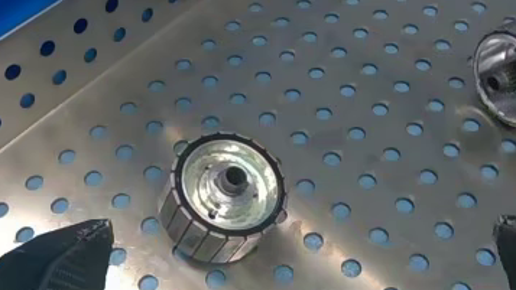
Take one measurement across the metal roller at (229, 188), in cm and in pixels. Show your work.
True size ≈ 4.5 cm
Opposite edges: (205, 261), (247, 138)
Size in the image = √((247 - 205)² + (261 - 138)²) = 130 px
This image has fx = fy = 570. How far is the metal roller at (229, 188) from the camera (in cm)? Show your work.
Distance from the camera = focal length × true size / size in the image = 570 × 4.5 / 130 = 19.7 cm
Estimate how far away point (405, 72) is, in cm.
25.8
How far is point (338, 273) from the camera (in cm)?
20.4
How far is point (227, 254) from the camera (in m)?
0.195
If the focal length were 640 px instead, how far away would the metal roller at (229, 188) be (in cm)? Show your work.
Distance from the camera = focal length × true size / size in the image = 640 × 4.5 / 130 = 22.2 cm
